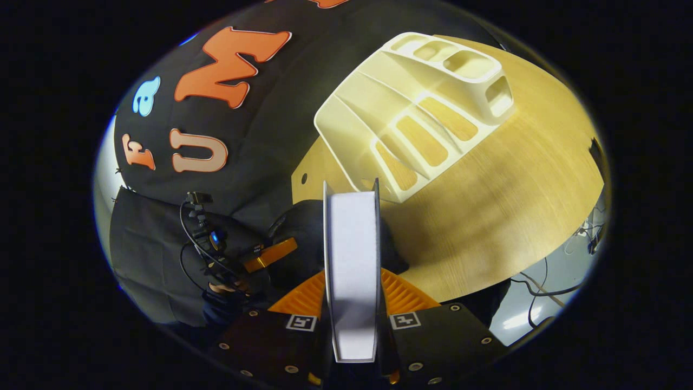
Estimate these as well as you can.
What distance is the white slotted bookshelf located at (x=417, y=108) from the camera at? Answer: Approx. 34.3 cm.
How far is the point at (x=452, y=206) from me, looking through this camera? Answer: Approx. 26.0 cm.
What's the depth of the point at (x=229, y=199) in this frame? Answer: Approx. 91.1 cm.
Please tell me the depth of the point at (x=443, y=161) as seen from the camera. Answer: Approx. 28.6 cm.
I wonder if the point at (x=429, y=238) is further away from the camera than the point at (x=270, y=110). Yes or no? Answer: No.
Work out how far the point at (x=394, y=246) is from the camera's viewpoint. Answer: Approx. 33.6 cm.
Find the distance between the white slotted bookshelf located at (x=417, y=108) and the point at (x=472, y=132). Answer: Approx. 16.5 cm.
